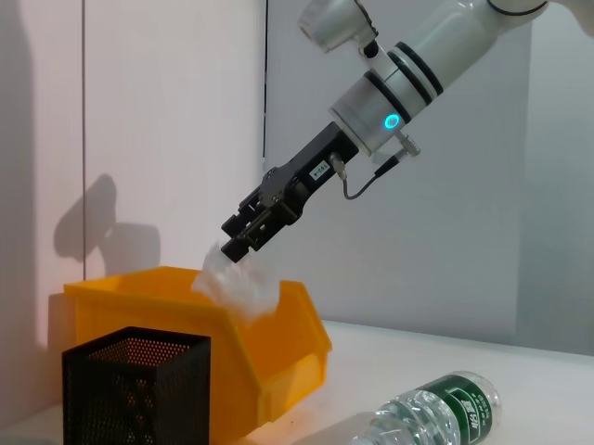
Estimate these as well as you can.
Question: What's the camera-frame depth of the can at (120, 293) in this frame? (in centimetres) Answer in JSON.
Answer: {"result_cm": 49.8}

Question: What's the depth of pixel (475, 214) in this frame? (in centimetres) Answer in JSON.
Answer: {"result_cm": 82.3}

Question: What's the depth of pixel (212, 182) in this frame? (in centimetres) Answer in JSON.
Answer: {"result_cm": 78.7}

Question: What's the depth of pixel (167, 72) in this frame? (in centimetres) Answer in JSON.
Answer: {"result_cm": 68.2}

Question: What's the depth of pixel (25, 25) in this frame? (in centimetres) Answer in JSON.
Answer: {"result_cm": 49.3}

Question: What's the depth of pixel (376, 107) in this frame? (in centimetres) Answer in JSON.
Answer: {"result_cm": 43.7}

